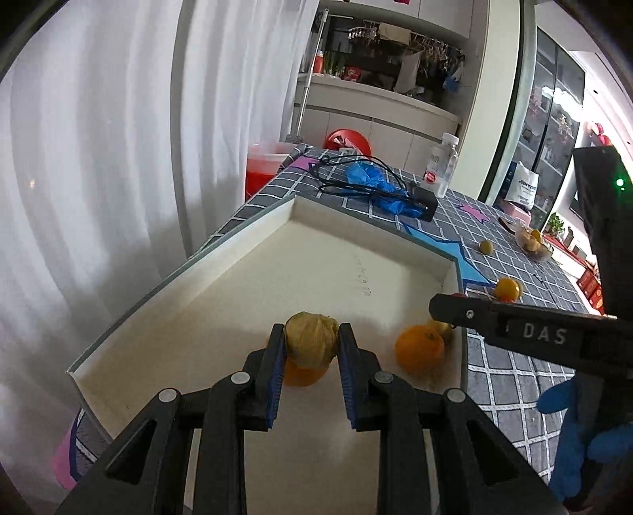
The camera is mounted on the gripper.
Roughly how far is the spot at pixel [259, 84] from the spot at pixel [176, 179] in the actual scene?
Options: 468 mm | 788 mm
788 mm
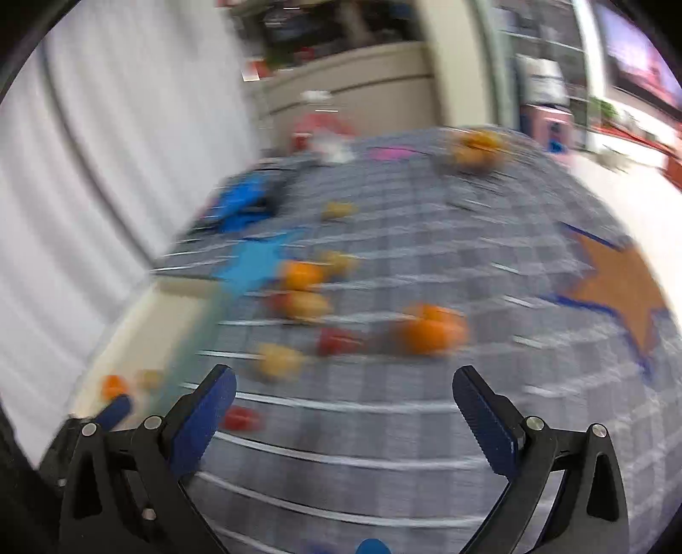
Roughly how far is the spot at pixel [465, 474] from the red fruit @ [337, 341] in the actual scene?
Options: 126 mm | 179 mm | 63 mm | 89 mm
126 mm
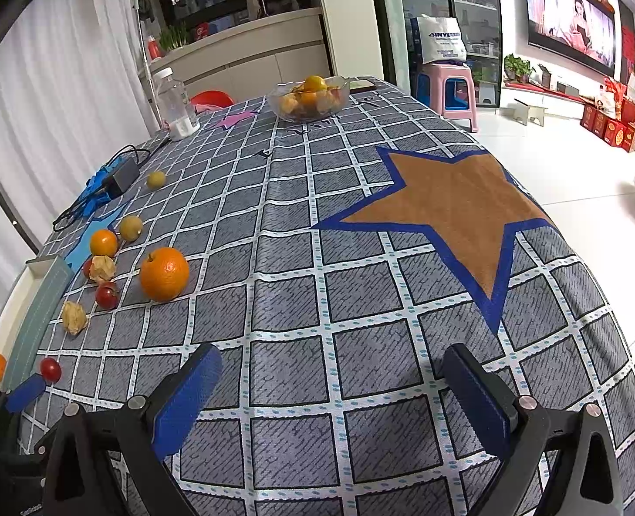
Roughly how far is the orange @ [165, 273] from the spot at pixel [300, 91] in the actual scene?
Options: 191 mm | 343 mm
343 mm
